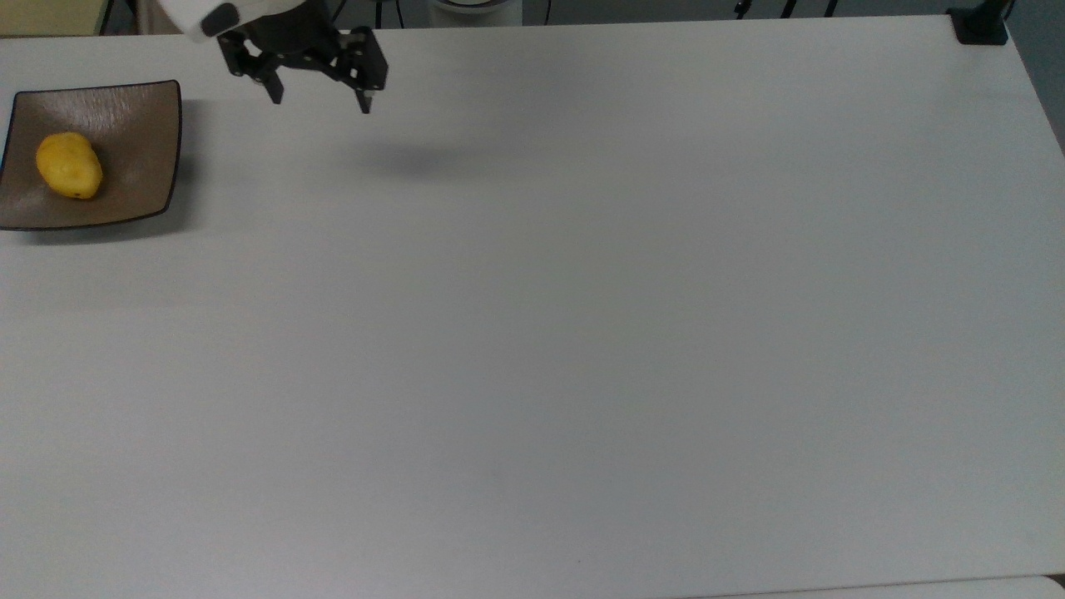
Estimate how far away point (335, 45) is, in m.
0.68
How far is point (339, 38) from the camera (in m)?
0.68
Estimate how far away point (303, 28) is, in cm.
63.6
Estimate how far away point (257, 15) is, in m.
0.61
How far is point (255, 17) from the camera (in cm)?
61.4
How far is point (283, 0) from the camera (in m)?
0.59
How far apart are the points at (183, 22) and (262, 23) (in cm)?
6.9
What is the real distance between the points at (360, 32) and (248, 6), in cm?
11.7
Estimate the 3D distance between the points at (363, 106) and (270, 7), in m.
0.17
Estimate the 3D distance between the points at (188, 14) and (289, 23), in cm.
8.2
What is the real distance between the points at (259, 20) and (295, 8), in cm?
3.2
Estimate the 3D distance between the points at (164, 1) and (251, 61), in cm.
15.4
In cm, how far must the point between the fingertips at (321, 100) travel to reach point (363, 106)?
5.1
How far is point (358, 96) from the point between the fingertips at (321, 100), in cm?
5.6
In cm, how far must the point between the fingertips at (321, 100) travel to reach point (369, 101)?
5.7
